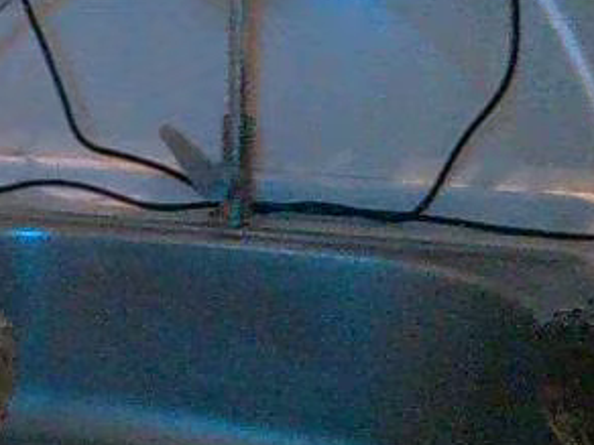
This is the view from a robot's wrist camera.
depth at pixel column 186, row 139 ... 0.63 m.
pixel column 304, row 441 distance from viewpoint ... 0.63 m.
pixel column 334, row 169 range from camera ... 0.70 m.
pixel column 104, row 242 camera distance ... 0.62 m.
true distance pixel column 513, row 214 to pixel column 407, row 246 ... 0.11 m.
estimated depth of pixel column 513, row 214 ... 0.68 m.
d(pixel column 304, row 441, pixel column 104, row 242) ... 0.22 m.
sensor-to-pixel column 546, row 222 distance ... 0.68 m.
